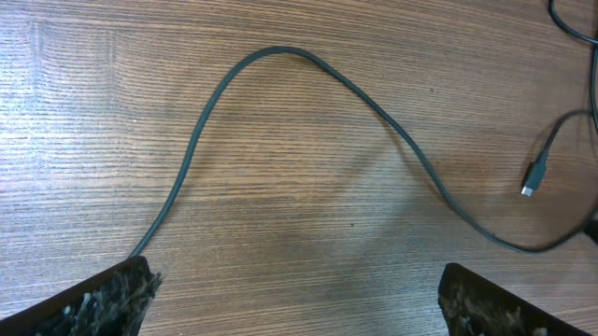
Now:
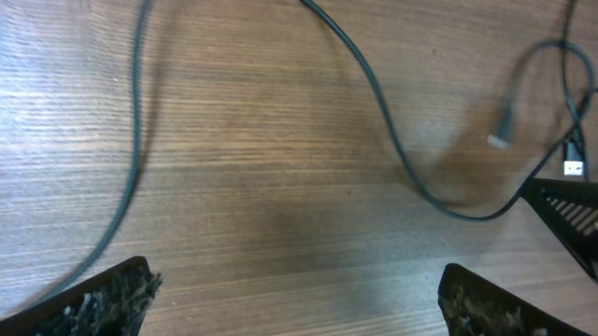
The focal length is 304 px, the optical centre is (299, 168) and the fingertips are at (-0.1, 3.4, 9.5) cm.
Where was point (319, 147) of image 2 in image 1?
[323, 181]
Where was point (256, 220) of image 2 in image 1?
[262, 252]
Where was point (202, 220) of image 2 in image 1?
[210, 252]
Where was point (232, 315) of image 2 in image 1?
out of view
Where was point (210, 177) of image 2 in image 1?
[219, 211]
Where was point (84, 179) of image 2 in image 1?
[101, 213]
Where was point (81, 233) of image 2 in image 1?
[96, 264]
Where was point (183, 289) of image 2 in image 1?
[191, 320]
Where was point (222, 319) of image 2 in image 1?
out of view
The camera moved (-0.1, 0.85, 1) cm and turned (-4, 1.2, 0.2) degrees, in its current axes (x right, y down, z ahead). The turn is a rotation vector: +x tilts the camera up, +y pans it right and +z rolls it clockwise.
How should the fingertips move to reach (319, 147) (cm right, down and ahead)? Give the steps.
In image 1: (323, 181)
Lens distortion: small
Corrected for the turn = (323, 181) rotated by (4, -1.2, -0.2) degrees = (317, 160)
Disparity in y = 160 - 147 = 13 px
Pixels from centre = 160 - 168 = -8 px
Depth = (focal length · move down - pixels from centre · move ahead) / disparity = (304 · 0.85 - (-8) · 1) / 13 = (258.4 - (-8)) / 13 = 266.4 / 13 = 20.5 cm
Right of the camera = (x - centre x) · depth / focal length = (319 - 299) · 20.5 / 304 = 1.3 cm
Down from the camera = (y - centre y) · depth / focal length = (147 - 168) · 20.5 / 304 = -1.4 cm
From the fingertips = (right, down, depth) - fingertips = (1.3, -1.4, 20.5) - (-0.1, 3.4, 9.5) = (1.4, -4.8, 11.0) cm
Between the fingers? no
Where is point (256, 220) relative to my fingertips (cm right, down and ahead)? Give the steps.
In image 1: (262, 252)
Lens distortion: small
Corrected for the turn = (262, 252) rotated by (4, -1.2, -0.2) degrees = (256, 230)
Disparity in y = 230 - 220 = 10 px
Pixels from centre = 230 - 168 = 62 px
Depth = (focal length · move down - pixels from centre · move ahead) / disparity = (304 · 0.85 - 62 · 1) / 10 = (258.4 - 62) / 10 = 196.4 / 10 = 19.6 cm
Right of the camera = (x - centre x) · depth / focal length = (256 - 299) · 19.6 / 304 = -2.8 cm
Down from the camera = (y - centre y) · depth / focal length = (220 - 168) · 19.6 / 304 = 3.4 cm
From the fingertips = (right, down, depth) - fingertips = (-2.8, 3.4, 19.6) - (-0.1, 3.4, 9.5) = (-2.7, 0.0, 10.1) cm
Between the fingers? no
